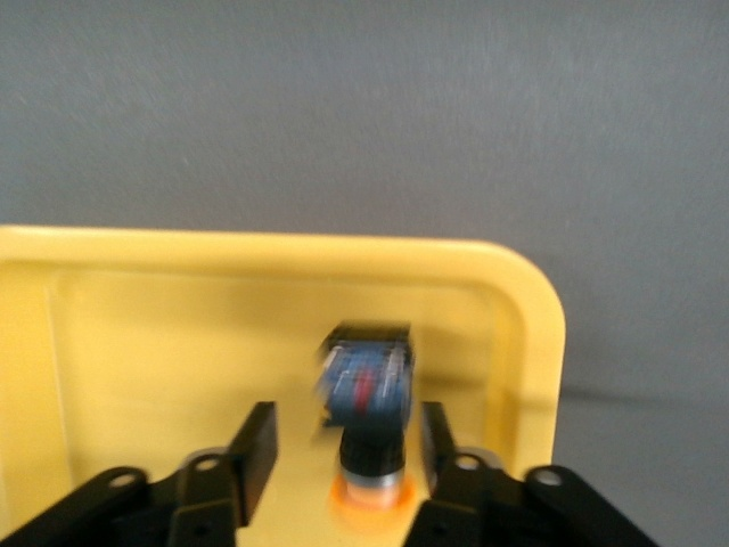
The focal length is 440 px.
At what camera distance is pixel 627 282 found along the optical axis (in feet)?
0.624

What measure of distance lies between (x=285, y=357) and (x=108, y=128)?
13.6cm

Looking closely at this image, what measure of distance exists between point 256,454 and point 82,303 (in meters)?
0.145

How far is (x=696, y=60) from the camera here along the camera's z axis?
172mm

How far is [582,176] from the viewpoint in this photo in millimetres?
184

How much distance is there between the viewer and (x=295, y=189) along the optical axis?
7.86 inches

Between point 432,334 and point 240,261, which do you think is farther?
point 432,334

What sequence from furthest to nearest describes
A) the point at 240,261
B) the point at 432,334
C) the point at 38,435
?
the point at 38,435 > the point at 432,334 > the point at 240,261

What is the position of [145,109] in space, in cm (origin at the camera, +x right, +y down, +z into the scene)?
(-10.2, -7.6, 20.1)

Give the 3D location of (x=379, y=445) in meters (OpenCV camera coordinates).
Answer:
(0.005, 0.064, 0.165)

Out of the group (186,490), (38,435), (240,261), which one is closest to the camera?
(186,490)

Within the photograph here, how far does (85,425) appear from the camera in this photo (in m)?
0.233

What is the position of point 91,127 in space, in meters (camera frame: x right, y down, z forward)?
(-0.130, -0.070, 0.206)

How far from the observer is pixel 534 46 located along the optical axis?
177mm

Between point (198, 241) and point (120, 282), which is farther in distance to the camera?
point (120, 282)

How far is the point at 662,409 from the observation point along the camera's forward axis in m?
0.199

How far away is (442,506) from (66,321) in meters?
0.215

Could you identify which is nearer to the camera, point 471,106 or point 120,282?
point 471,106

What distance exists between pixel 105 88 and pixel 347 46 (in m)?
0.115

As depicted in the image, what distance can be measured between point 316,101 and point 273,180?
0.039 metres

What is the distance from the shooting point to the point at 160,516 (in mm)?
104

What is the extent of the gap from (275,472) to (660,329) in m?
0.196

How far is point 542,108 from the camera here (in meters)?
0.181
